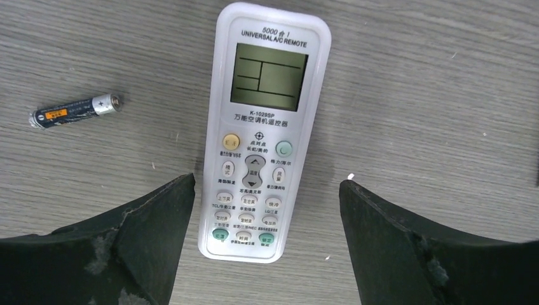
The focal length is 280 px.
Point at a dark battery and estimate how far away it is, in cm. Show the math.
Location: (66, 114)
Edge pixels: (29, 122), (120, 101)
Size in the image = √((120 - 29)² + (122 - 101)²) = 93 px
Physical size ≈ 4.3 cm
Distance = focal length × physical size / size in the image = 280 × 4.3 / 93 = 12.9 cm
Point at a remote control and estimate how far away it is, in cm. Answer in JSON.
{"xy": [272, 41], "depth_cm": 11.5}
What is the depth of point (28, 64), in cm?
13.0
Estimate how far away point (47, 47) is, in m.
0.13
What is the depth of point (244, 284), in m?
0.19
